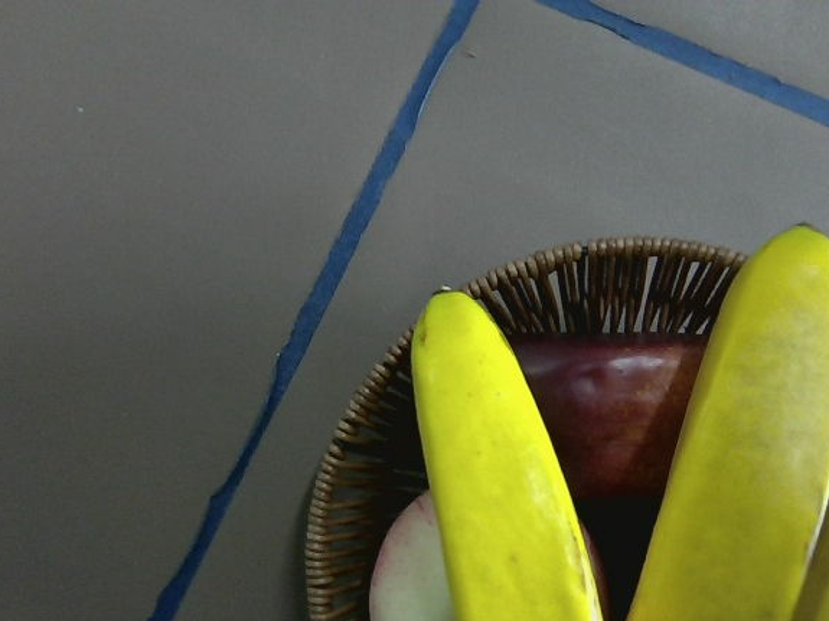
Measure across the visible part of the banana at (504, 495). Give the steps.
Physical size ≈ 3.5 cm
Opposite edges: (437, 510), (564, 482)
Size in the image = √((564 − 437)² + (510 − 482)²) = 130 px
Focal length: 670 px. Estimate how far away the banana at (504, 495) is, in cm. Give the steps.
Distance = focal length × physical size ÷ size in the image = 670 × 3.5 ÷ 130 = 18.0 cm
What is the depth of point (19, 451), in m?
0.297
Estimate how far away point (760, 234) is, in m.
0.275
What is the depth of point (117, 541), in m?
0.291
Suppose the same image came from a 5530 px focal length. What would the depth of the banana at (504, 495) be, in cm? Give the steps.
Distance = focal length × physical size ÷ size in the image = 5530 × 3.5 ÷ 130 = 148.9 cm
